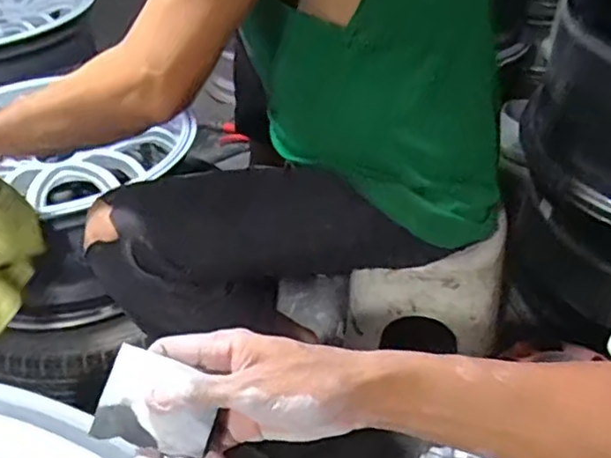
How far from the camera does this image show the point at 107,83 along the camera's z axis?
77.0cm

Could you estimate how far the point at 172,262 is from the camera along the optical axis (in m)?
0.665

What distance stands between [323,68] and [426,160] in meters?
0.158

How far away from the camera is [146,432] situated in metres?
0.354

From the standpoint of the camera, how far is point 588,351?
33.63 inches

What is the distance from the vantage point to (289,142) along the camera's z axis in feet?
2.572

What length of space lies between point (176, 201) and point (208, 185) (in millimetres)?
36

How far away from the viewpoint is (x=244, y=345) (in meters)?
0.378

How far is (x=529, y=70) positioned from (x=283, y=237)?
0.829 m

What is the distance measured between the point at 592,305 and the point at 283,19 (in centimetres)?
58.9

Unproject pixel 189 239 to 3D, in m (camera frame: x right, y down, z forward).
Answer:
(-0.123, 0.011, 0.667)

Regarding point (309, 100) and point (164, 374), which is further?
point (309, 100)

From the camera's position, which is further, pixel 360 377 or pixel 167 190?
pixel 167 190

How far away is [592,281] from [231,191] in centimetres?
55.1

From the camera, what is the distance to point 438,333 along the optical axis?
2.803ft

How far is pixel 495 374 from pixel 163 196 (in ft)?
1.254

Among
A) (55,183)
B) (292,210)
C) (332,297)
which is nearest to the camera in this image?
(292,210)

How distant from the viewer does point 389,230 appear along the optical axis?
0.749 metres

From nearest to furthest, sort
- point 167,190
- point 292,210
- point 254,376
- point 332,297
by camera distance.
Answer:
point 254,376 < point 167,190 < point 292,210 < point 332,297

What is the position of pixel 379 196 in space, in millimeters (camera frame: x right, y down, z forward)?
(85, -37, 729)

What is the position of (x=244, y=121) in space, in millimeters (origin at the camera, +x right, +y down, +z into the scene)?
(-98, -172, 1021)

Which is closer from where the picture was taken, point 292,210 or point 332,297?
point 292,210

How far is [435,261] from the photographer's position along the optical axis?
78.6 centimetres
